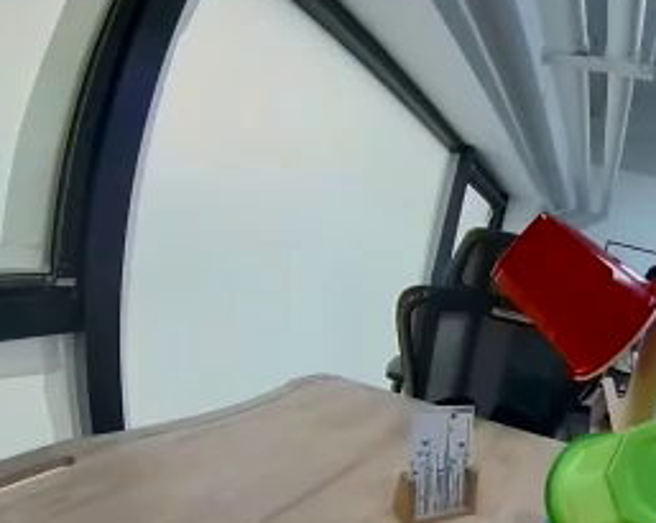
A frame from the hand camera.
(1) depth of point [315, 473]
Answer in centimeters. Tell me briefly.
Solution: Point [315, 473] lies at roughly 50.4 centimeters from the camera.
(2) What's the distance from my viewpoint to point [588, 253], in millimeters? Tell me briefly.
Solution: The z-distance from the camera to point [588, 253] is 162 millimeters.
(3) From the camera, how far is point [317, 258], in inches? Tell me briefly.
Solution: Relative to the camera, point [317, 258] sits at a depth of 56.6 inches.
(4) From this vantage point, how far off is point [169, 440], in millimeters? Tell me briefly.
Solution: Looking through the camera, point [169, 440] is about 579 millimeters away.
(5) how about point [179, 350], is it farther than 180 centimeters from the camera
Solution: No
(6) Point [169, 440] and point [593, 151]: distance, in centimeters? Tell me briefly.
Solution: From point [169, 440] to point [593, 151] it is 269.0 centimeters.
